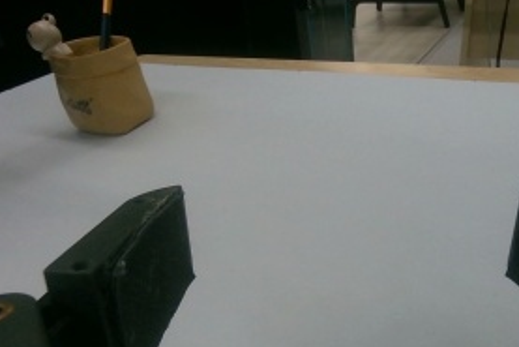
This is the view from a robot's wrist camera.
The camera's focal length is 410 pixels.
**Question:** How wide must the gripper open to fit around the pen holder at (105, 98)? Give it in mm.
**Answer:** 80

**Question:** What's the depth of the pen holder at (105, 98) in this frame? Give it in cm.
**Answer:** 37.4

